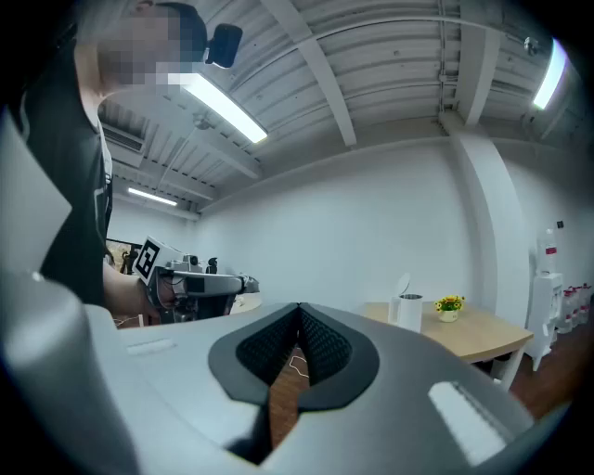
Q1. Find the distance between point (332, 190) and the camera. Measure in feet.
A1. 5.6 ft

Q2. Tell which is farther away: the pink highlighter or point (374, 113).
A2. Not in this picture

